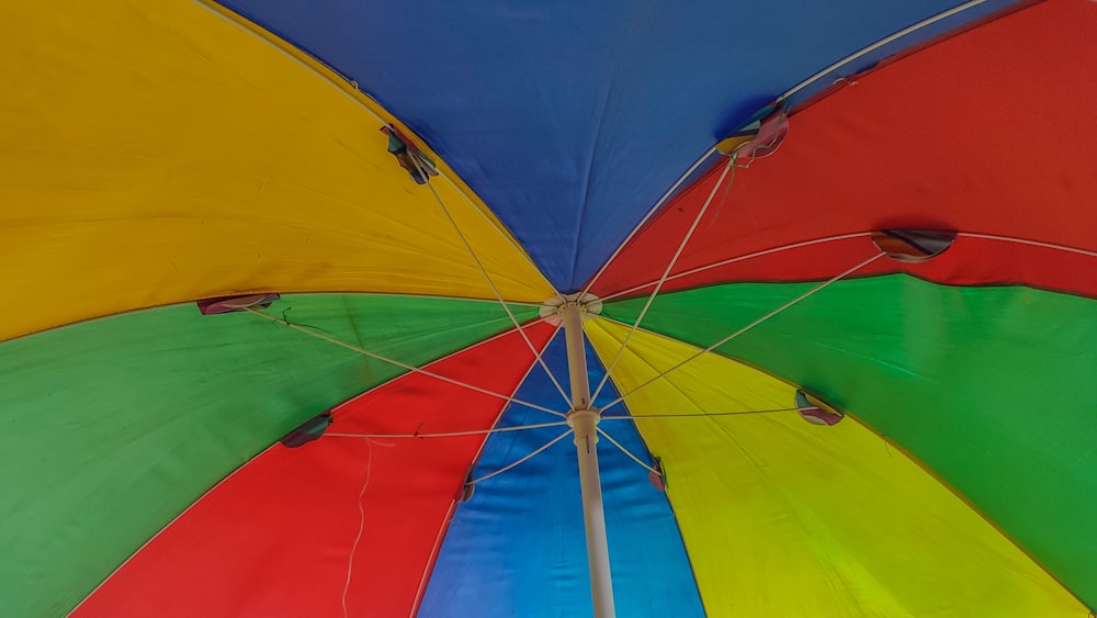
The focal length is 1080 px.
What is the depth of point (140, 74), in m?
1.05
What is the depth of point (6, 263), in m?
1.15
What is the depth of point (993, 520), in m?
1.39
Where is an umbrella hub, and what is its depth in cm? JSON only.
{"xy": [567, 302], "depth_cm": 141.3}
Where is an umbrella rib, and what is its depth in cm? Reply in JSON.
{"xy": [405, 364], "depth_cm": 137.1}
